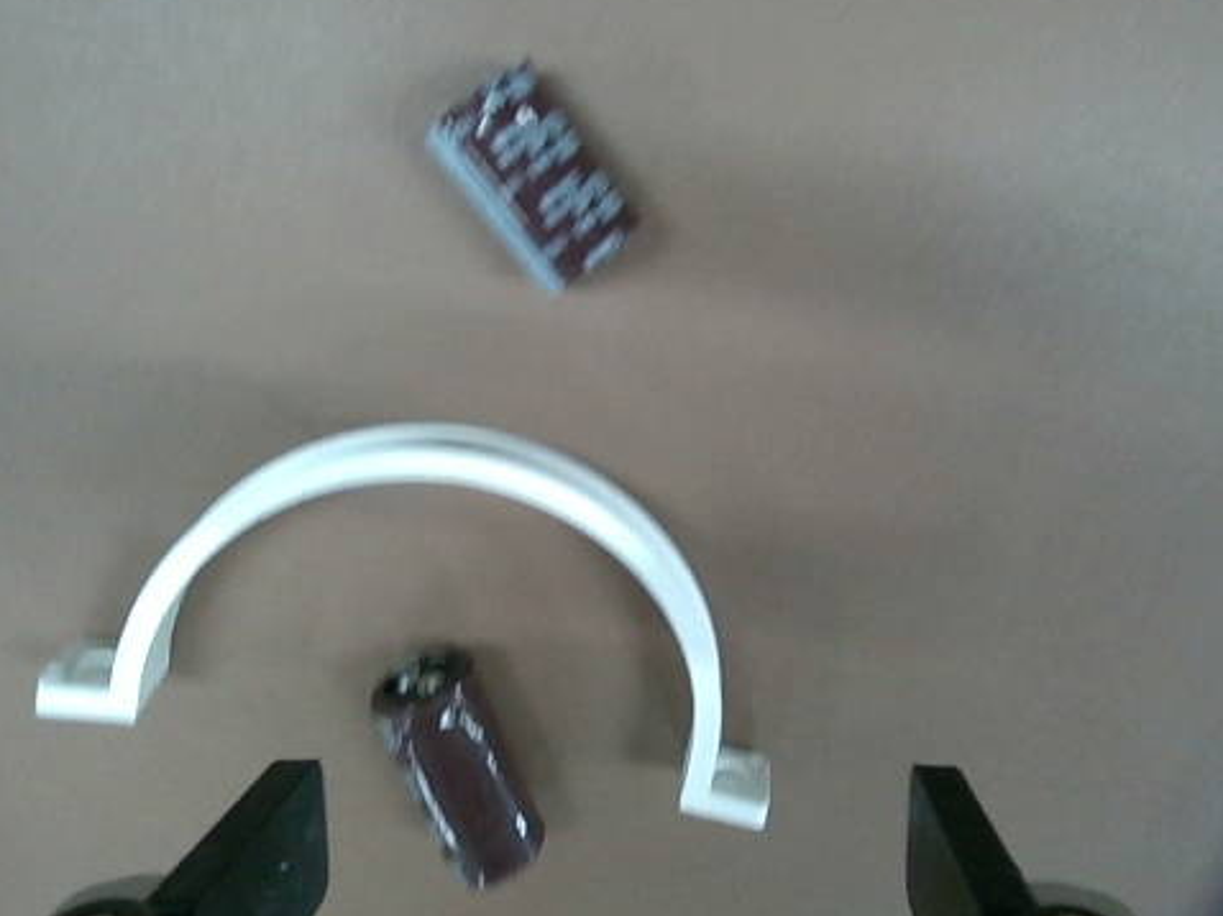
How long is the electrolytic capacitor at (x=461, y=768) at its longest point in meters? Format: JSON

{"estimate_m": 0.066}

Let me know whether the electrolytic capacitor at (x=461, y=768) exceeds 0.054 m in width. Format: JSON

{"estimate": false}

